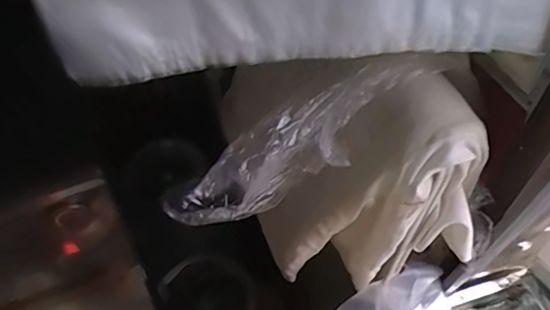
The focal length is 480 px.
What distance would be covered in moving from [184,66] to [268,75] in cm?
51.3

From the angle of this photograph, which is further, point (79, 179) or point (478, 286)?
point (478, 286)

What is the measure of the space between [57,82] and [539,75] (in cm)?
42.8

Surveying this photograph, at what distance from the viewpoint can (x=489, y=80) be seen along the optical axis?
0.494 metres

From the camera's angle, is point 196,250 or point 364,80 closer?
point 364,80

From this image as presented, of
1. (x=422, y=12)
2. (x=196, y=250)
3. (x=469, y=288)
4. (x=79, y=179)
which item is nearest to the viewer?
(x=422, y=12)

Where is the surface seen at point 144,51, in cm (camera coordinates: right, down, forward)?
(-6.1, -4.9, 22.7)

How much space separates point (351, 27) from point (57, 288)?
691mm

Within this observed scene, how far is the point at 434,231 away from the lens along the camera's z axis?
0.523 meters

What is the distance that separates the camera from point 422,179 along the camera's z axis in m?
0.443

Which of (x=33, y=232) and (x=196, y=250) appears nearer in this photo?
(x=33, y=232)

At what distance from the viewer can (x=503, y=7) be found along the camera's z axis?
0.767ft

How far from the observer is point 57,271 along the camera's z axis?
0.726m

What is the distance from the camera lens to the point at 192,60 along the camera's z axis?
0.241 meters

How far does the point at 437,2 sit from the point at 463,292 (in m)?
0.546

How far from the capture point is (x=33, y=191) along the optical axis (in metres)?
0.564

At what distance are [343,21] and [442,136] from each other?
0.227 m

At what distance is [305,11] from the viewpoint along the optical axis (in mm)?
233

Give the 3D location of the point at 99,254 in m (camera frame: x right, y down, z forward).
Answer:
(-0.276, 0.156, 0.758)

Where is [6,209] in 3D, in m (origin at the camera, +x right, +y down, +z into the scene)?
(-0.315, 0.063, 0.565)

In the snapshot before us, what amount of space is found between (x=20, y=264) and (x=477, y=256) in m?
0.598

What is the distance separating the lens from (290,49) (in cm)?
24.4

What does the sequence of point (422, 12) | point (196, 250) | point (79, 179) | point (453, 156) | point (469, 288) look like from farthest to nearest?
point (196, 250) > point (469, 288) > point (79, 179) > point (453, 156) > point (422, 12)
